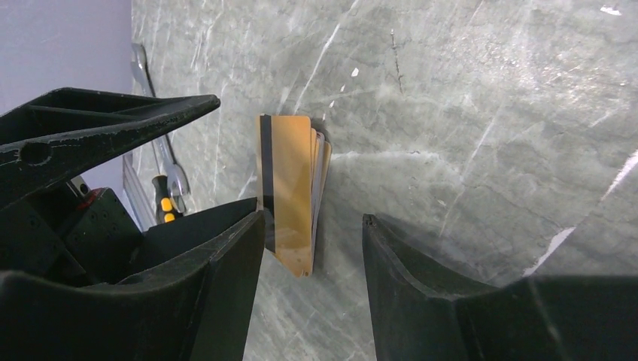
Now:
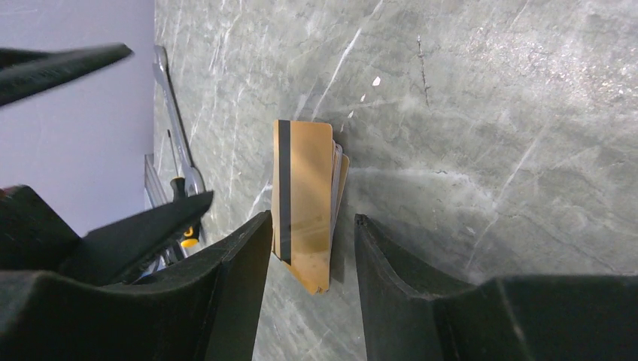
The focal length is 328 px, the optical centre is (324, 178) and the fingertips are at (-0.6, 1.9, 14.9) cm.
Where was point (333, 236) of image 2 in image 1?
[317, 221]
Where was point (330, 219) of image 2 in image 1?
[314, 206]
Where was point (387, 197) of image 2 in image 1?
[367, 179]
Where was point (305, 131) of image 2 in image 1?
[285, 125]
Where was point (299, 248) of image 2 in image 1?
[284, 236]
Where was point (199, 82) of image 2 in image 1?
[181, 79]
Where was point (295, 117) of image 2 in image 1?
[278, 110]
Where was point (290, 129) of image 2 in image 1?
[271, 124]
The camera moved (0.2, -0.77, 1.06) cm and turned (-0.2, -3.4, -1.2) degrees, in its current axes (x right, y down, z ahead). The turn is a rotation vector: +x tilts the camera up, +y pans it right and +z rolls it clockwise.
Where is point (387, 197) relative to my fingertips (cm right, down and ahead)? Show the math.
Match in image 1: (367, 179)
Lens distortion: small
Without the rotation = (367, 179) rotated by (0.2, 3.4, 1.2) degrees = (387, 179)
Disparity in y = 179 − 197 = -18 px
Pixels from centre = 179 − 178 = 1 px
Depth = (focal length × move down − pixels from centre × move ahead) / disparity = (328 × (-0.77) − 1 × 1.06) / (-18) = (-252.56 − 1.06) / (-18) = -253.62 / (-18) = 14.1 cm
Right of the camera = (x − centre x) × depth / focal length = (387 − 324) × 14.1 / 328 = 2.7 cm
Down from the camera = (y − centre y) × depth / focal length = (197 − 178) × 14.1 / 328 = 0.8 cm
From the fingertips = (right, down, depth) − fingertips = (2.7, 0.8, 14.1) − (-0.6, 1.9, 14.9) = (3.3, -1.1, -0.8) cm
Between the fingers? maybe
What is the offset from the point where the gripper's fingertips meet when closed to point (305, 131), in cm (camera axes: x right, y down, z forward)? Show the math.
Match in image 1: (285, 125)
Lens distortion: small
Without the rotation = (285, 125) rotated by (0.2, 3.4, 1.2) degrees = (306, 124)
Disparity in y = 124 − 131 = -7 px, too small to triangulate
Estimated depth ≈ 15.5 cm
Right of the camera = (x − centre x) × depth / focal length = (305 − 324) × 15.5 / 328 = -0.9 cm
Down from the camera = (y − centre y) × depth / focal length = (131 − 178) × 15.5 / 328 = -2.2 cm
From the fingertips = (right, down, depth) − fingertips = (-0.9, -2.2, 15.5) − (-0.6, 1.9, 14.9) = (-0.3, -4.1, 0.6) cm
Between the fingers? no
